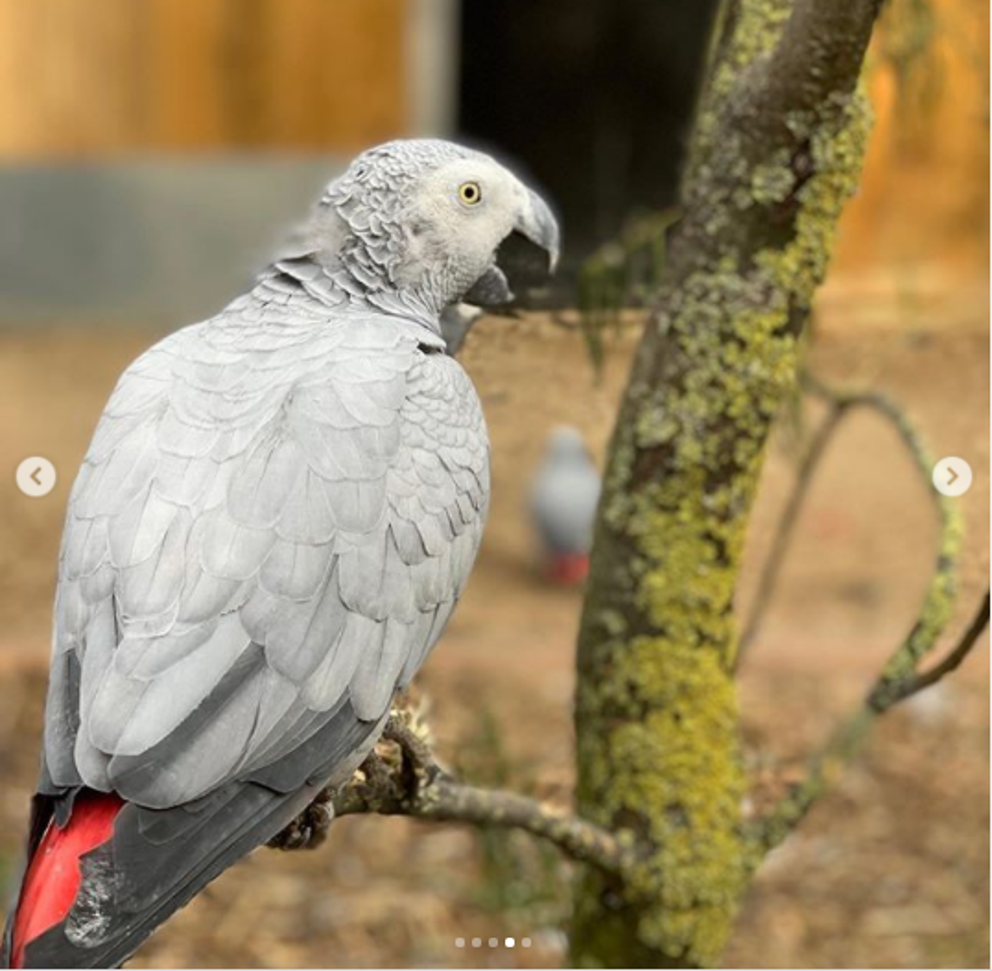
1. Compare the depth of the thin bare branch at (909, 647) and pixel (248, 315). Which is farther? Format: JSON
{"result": "thin bare branch at (909, 647)"}
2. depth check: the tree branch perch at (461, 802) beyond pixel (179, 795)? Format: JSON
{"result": true}
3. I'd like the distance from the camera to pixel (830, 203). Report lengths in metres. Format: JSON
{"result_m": 0.648}
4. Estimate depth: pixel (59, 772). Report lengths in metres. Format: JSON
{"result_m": 0.525}
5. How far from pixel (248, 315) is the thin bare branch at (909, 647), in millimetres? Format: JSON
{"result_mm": 239}
